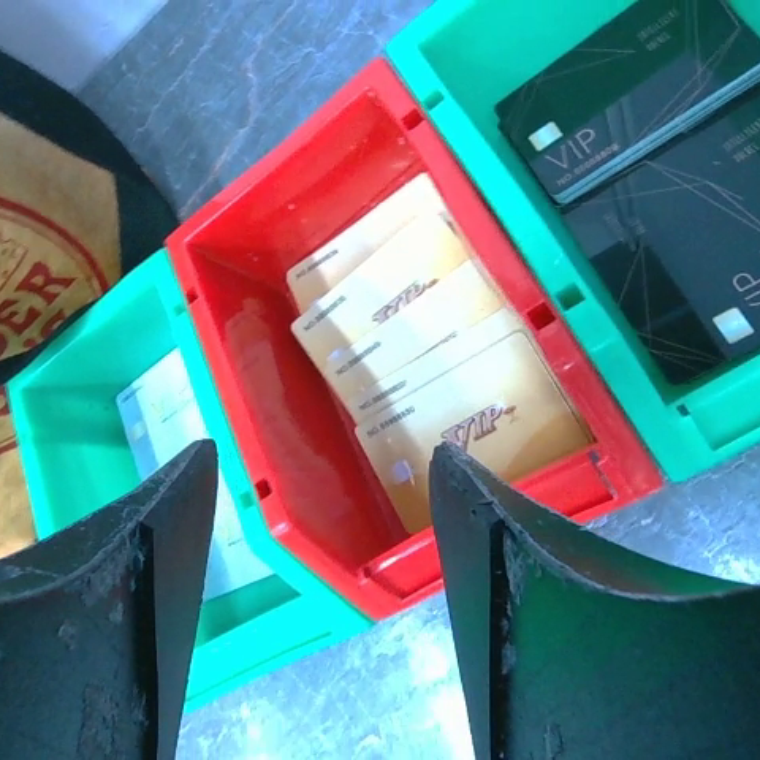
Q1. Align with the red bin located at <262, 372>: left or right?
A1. left

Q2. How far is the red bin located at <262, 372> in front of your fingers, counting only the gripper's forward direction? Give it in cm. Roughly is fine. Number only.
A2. 9

